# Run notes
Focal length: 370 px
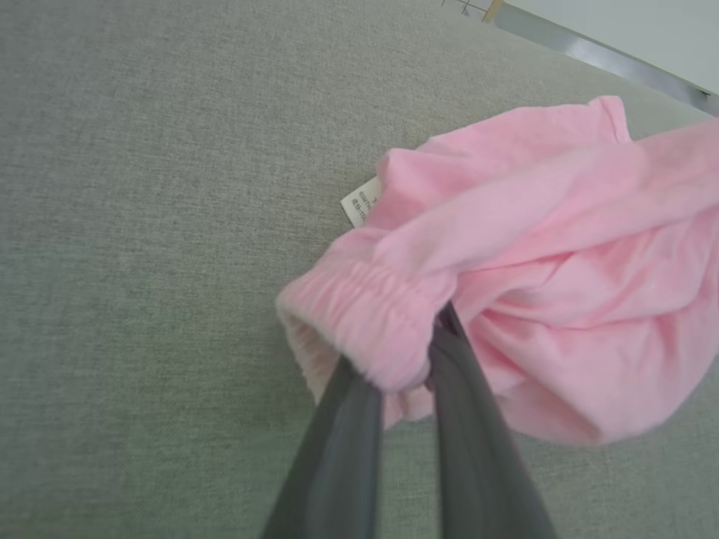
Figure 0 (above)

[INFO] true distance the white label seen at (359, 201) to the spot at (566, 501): 6.5 inches
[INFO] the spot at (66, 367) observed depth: 4.8 inches
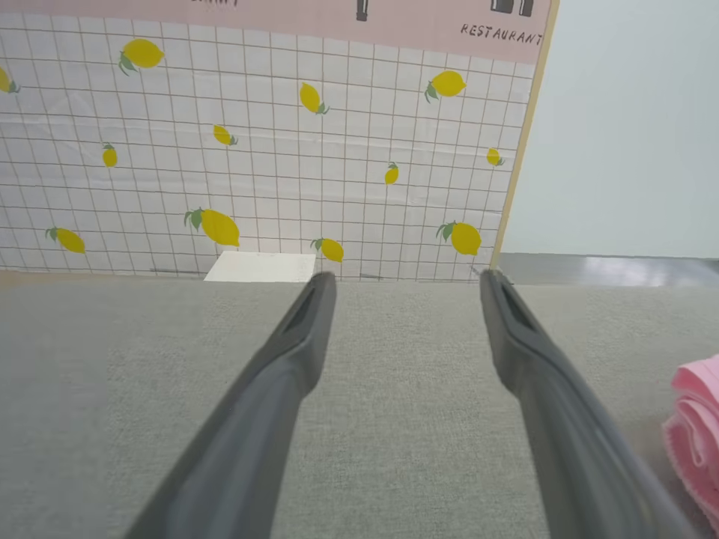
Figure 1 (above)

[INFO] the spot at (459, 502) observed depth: 7.6 inches
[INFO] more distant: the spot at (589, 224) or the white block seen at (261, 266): the spot at (589, 224)
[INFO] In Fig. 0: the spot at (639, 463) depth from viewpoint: 6.7 inches
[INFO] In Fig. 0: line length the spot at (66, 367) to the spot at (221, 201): 3.0 inches
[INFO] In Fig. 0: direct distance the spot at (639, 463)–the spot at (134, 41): 12.5 inches
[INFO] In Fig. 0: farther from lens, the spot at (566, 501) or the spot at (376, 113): the spot at (376, 113)
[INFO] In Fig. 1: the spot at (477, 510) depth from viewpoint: 7.5 inches
